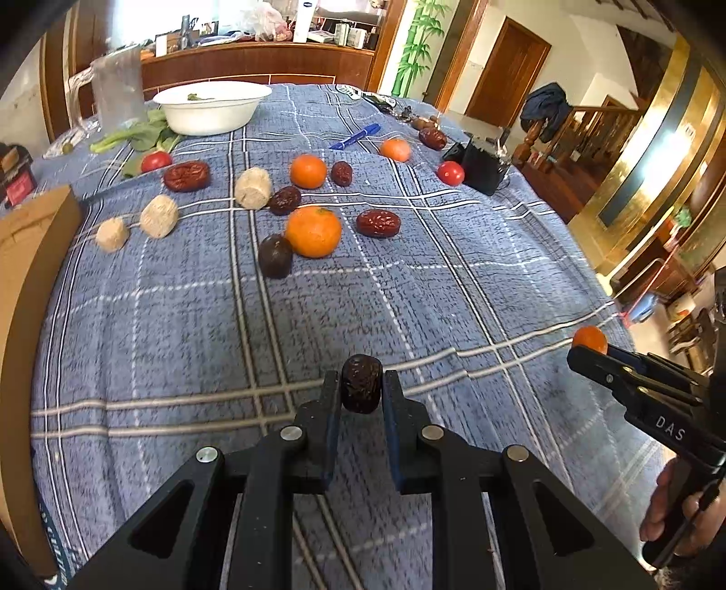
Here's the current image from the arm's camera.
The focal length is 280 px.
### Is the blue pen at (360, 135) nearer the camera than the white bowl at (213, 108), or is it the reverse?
white bowl

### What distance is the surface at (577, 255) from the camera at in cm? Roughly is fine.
27

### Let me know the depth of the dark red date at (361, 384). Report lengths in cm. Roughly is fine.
11

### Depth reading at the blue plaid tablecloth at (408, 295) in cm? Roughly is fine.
18

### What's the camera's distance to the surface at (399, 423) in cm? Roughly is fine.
8

